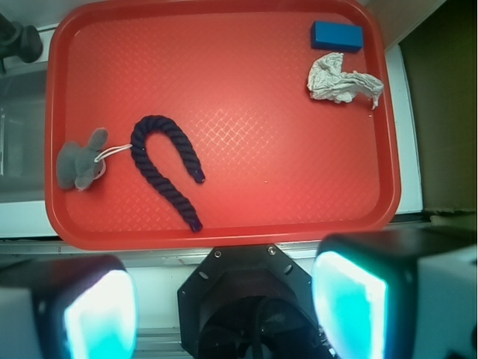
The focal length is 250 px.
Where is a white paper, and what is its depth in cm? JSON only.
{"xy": [340, 81], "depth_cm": 27.6}
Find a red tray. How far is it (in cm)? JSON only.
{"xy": [223, 45], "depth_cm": 30.2}
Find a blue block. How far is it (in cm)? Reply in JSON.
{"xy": [337, 35], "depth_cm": 29.4}
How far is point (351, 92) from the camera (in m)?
0.282
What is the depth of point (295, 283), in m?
0.263
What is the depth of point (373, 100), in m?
0.297
